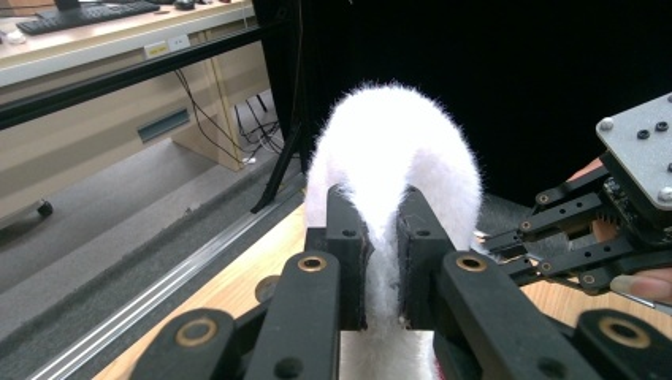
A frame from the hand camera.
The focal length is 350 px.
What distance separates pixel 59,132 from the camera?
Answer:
Looks like 1076 millimetres.
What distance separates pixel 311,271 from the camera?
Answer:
Looks like 68 millimetres.
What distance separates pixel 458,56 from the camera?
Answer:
Looks like 1212 millimetres.
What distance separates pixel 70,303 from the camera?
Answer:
Looks like 1158 millimetres.
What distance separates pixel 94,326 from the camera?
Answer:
Looks like 1088 millimetres.
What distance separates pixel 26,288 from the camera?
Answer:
Looks like 1210 millimetres.
